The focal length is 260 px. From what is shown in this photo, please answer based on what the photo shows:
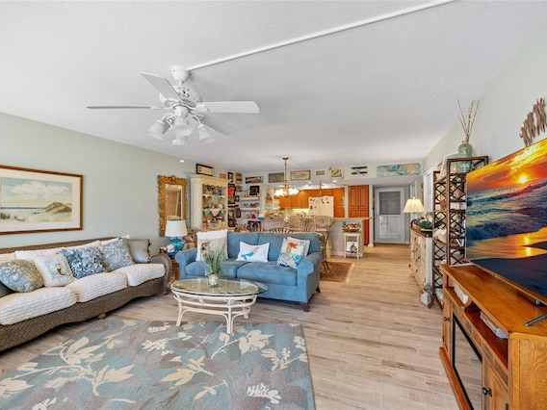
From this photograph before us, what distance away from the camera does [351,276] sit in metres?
4.84

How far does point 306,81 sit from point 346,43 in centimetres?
57

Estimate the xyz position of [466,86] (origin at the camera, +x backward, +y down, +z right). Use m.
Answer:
(-2.44, -1.11, 1.80)

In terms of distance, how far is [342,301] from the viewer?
358 centimetres

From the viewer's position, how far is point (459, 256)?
125 inches

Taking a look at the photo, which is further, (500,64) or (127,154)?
(127,154)

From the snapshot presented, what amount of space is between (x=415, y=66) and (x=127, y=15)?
2.10 metres

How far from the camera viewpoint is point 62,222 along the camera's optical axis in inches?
140

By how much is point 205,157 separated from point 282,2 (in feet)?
15.2

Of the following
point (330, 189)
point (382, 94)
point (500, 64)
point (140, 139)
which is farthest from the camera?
point (330, 189)

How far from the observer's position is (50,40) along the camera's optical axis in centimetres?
171

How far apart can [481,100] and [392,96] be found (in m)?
0.87

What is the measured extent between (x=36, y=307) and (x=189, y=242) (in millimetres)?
2887

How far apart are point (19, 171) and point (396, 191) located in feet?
32.2

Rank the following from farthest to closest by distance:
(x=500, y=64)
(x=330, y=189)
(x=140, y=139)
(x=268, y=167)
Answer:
(x=330, y=189) > (x=268, y=167) > (x=140, y=139) > (x=500, y=64)

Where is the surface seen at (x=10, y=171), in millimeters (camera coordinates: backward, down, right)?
(-3028, -398, -3178)

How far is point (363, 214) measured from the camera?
8854mm

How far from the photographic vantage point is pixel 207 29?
5.28ft

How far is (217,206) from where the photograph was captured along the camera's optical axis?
6.87 m

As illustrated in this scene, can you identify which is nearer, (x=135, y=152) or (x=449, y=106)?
(x=449, y=106)

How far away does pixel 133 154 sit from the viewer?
462 cm

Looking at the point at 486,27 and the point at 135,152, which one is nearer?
the point at 486,27

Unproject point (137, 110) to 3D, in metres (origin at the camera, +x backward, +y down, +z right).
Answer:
(-2.95, -1.10, -1.59)
